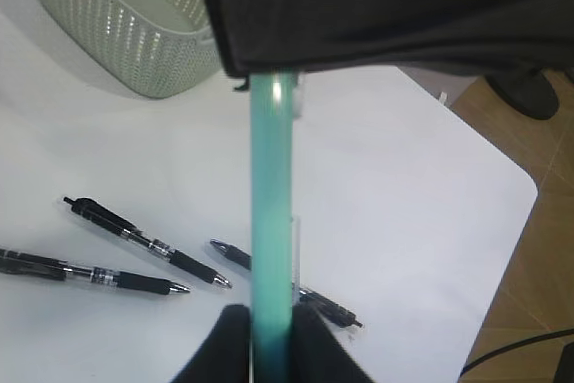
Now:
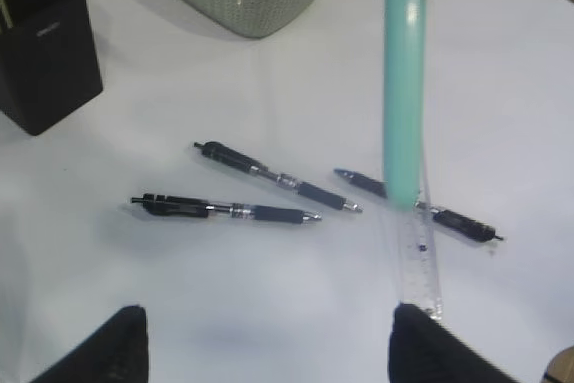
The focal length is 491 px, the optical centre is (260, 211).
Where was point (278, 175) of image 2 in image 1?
[151, 241]
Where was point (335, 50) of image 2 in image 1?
[230, 122]
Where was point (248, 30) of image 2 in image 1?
[145, 89]
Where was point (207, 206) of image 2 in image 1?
[64, 268]
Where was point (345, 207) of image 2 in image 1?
[216, 281]
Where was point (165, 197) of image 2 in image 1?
[18, 254]
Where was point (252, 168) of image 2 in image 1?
[124, 231]
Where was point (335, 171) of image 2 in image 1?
[211, 242]
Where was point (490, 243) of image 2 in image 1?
[350, 328]
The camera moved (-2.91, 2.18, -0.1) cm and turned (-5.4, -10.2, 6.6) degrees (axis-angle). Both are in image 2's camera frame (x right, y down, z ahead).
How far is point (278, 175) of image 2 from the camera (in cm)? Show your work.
Match in image 1: (151, 241)
Lens distortion: small
Corrected for the turn = (151, 241) rotated by (5.4, 10.2, -6.6) degrees = (242, 202)
Shift in x = 242 - 278 = -36 px
Pixels from centre = 242 - 260 = -18 px
Depth = (focal length * move right - pixels from centre * move ahead) / shift = (491 * (-2.91) - (-18) * (-0.1)) / (-36) = (-1428.81 - 1.8) / (-36) = -1430.61 / (-36) = 39.7 cm
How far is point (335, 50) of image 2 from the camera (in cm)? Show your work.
Match in image 1: (230, 122)
Lens distortion: small
Corrected for the turn = (230, 122) rotated by (5.4, 10.2, -6.6) degrees = (305, 72)
Shift in x = 305 - 335 = -30 px
Pixels from centre = 305 - 260 = 45 px
Depth = (focal length * move right - pixels from centre * move ahead) / shift = (491 * (-2.91) - 45 * (-0.1)) / (-30) = (-1428.81 - (-4.5)) / (-30) = -1424.31 / (-30) = 47.5 cm
